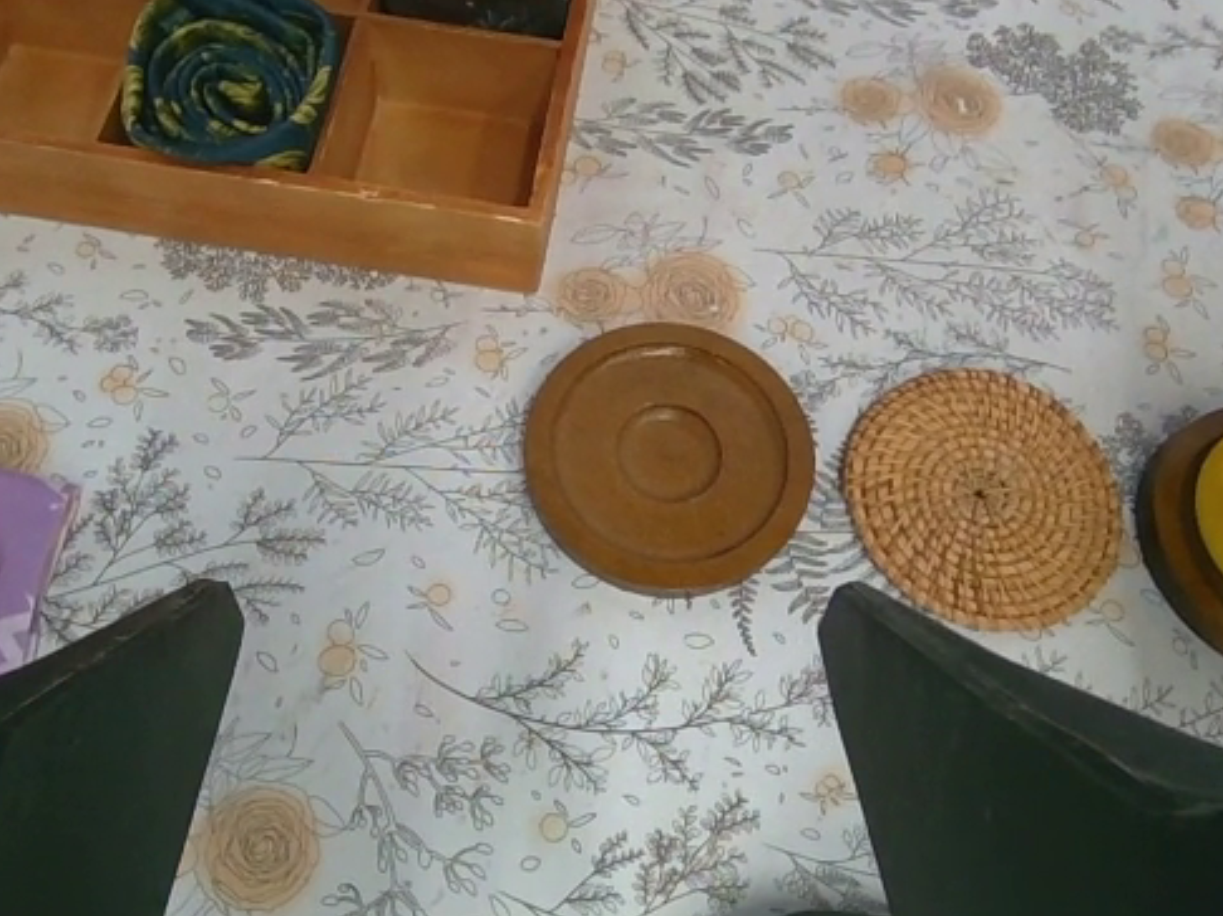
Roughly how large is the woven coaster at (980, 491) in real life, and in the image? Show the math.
Real span ≈ 10.5 cm
Edge pixels: (923, 378), (1047, 625)
Apparent span = √((1047 − 923)² + (625 − 378)²) = 276 px
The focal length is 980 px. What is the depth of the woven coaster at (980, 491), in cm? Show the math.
Distance = focal length × real span / apparent span = 980 × 10.5 / 276 = 37.3 cm
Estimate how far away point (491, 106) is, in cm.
42.6
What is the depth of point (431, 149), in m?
0.425
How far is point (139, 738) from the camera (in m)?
0.115
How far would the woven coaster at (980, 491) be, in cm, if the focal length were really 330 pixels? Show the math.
Distance = focal length × real span / apparent span = 330 × 10.5 / 276 = 12.6 cm
